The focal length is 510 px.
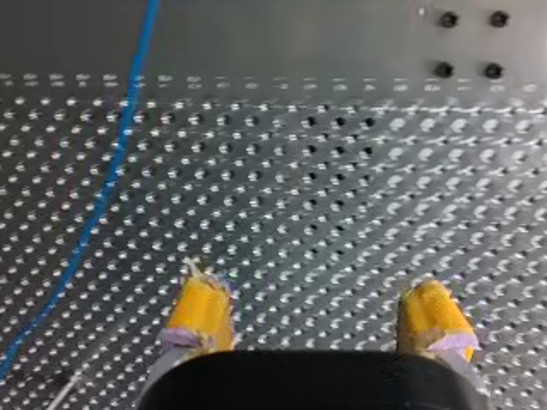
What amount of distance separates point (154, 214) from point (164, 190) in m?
0.022

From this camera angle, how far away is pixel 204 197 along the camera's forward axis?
389mm

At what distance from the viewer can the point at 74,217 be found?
41.5 cm

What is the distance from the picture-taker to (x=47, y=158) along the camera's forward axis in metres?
0.401

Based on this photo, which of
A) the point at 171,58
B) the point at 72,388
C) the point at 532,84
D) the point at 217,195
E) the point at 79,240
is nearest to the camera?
the point at 532,84

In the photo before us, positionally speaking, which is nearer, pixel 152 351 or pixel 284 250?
pixel 284 250

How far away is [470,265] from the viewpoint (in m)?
0.367

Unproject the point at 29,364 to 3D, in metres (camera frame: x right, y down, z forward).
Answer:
(-0.220, 0.145, 0.480)

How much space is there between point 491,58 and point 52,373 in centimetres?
44.6

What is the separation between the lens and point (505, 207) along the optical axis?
13.60 inches

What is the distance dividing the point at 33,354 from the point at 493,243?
15.86 inches

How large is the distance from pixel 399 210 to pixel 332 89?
0.319ft

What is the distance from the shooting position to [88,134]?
1.272ft

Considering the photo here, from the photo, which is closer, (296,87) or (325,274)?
(296,87)

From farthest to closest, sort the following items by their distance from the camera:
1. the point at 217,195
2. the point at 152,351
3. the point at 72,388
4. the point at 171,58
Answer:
the point at 72,388, the point at 152,351, the point at 217,195, the point at 171,58

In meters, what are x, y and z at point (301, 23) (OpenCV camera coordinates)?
(0.018, -0.116, 0.331)

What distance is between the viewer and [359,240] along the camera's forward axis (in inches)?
14.76

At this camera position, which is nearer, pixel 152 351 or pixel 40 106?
pixel 40 106

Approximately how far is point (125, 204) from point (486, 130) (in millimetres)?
266

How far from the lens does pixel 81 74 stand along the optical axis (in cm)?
37.2

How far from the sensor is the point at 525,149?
330mm

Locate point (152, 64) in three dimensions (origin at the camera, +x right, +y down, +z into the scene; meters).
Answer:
(-0.081, -0.096, 0.360)

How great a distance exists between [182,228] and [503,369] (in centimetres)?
27.4
